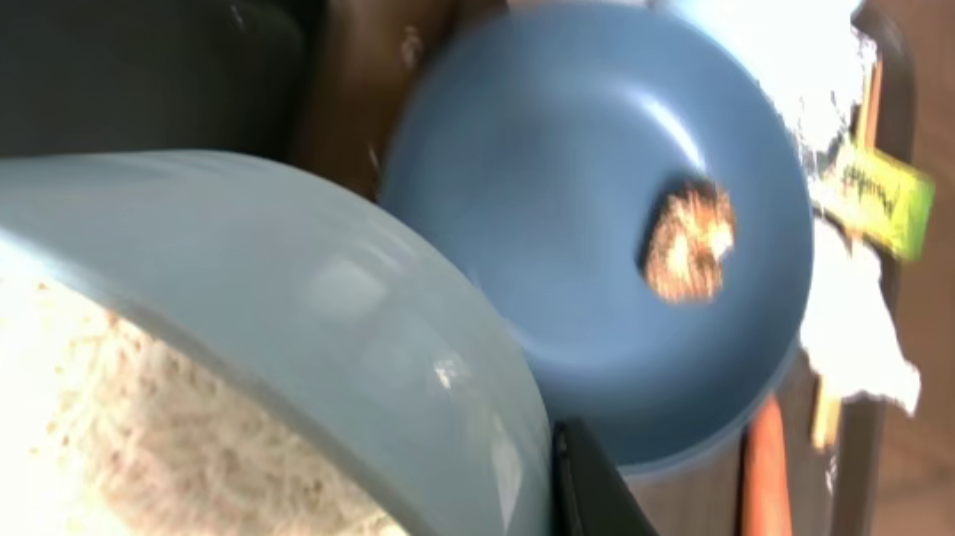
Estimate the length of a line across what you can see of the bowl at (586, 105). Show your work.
True size ≈ 20.3 cm
Edges: (478, 31), (767, 393)
Apparent size = sqrt((767 - 478)^2 + (393 - 31)^2) = 463 px
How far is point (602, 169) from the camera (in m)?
0.287
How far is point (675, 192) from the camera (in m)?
0.295
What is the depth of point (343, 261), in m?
0.076
